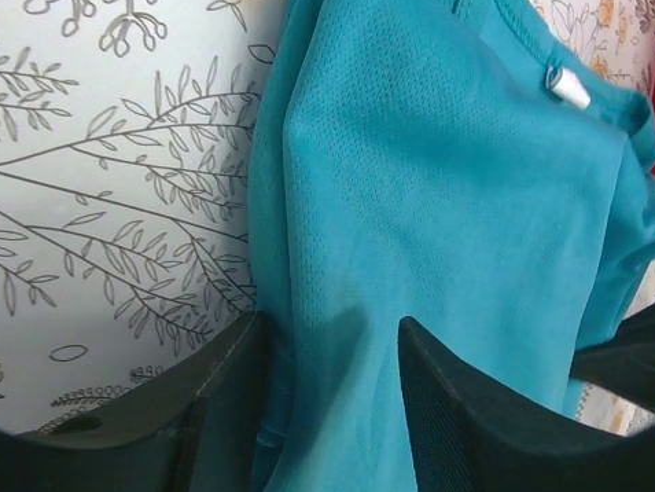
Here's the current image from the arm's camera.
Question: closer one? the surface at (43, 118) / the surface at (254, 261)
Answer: surface at (43, 118)

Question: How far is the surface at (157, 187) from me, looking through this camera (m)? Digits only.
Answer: 0.132

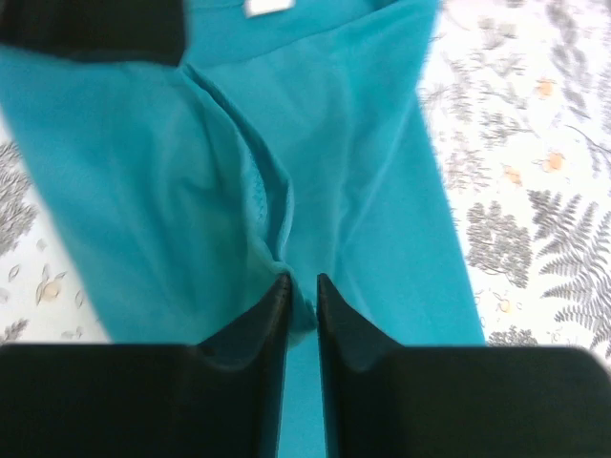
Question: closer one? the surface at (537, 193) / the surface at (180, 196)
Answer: surface at (180, 196)

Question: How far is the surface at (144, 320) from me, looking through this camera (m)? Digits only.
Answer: 0.197

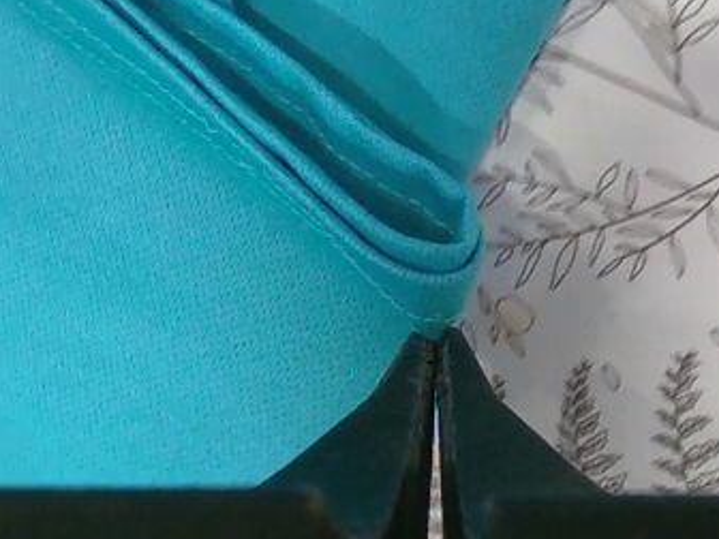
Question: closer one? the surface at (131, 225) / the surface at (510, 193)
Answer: surface at (510, 193)

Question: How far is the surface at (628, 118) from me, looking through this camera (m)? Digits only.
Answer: 0.149

